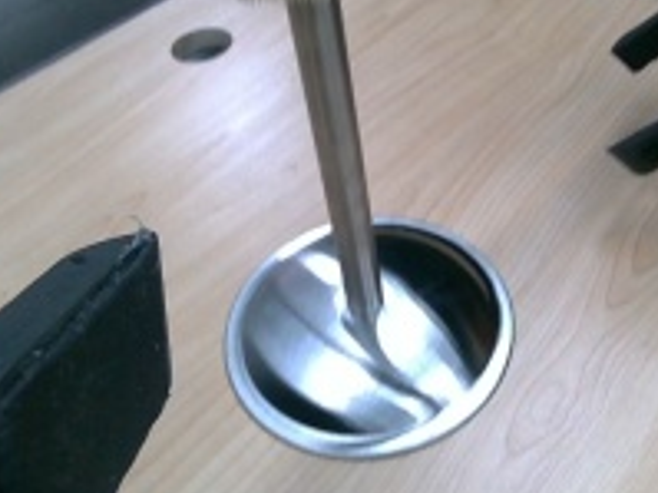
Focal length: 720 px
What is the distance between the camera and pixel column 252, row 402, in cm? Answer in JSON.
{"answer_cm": 34.5}
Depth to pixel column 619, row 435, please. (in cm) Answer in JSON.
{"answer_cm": 31.1}
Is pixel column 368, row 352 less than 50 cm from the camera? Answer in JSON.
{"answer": true}
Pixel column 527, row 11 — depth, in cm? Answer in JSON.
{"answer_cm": 54.6}
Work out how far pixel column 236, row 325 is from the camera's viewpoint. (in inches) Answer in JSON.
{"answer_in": 14.8}
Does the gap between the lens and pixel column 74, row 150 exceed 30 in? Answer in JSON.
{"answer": false}
